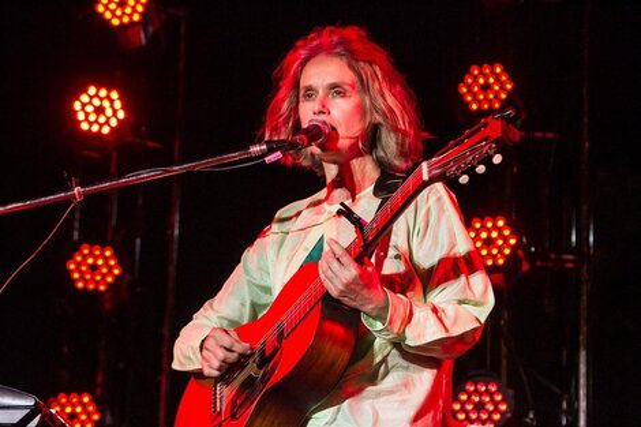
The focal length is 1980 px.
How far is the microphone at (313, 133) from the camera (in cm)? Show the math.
Edges: (299, 147), (326, 122)
Actual size across the line of sight ~ 12.2 cm
Apparent size = sqrt((326 - 299)**2 + (147 - 122)**2) = 37 px
Depth = focal length * actual size / apparent size = 1980 * 12.2 / 37 = 652.9 cm
